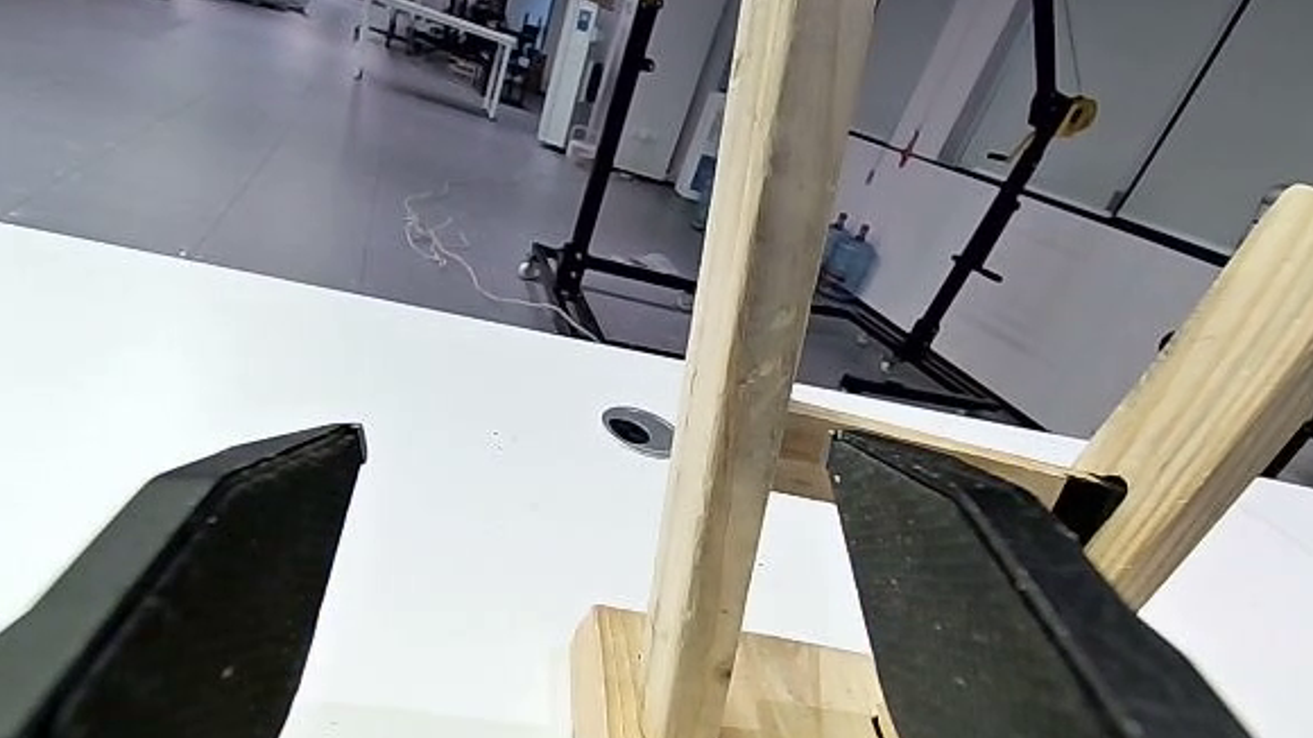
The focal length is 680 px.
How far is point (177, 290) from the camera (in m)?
0.415
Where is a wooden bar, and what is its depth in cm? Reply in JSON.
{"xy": [804, 23], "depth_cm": 12.1}
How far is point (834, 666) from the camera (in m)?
0.238
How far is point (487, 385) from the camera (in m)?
0.434
